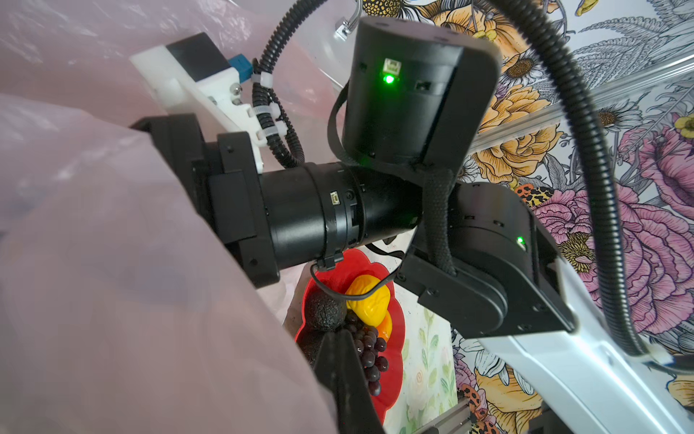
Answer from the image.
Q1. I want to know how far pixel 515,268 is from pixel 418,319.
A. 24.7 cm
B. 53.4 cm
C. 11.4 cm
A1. B

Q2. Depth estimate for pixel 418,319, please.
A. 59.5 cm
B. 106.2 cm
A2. A

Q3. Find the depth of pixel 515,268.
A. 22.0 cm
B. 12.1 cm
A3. B

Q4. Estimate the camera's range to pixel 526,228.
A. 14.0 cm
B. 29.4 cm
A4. A

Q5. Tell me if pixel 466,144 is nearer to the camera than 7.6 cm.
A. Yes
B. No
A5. B

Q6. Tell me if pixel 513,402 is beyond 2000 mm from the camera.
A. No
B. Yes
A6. A

